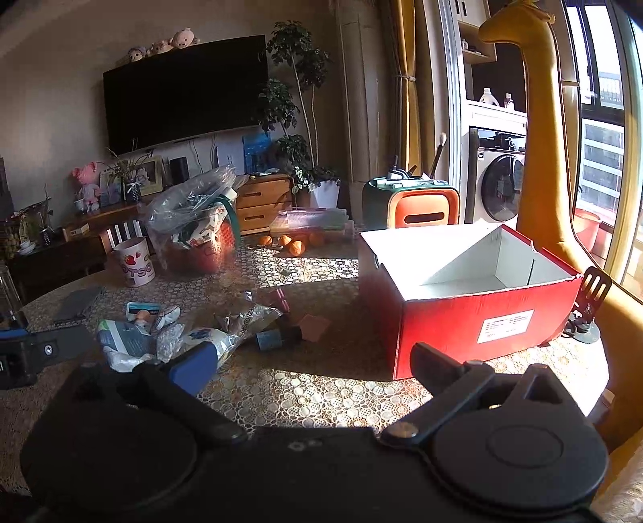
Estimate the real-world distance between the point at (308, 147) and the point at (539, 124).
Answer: Around 152.1cm, point to point.
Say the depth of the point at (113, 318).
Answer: 47.5cm from the camera.
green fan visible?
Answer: No.
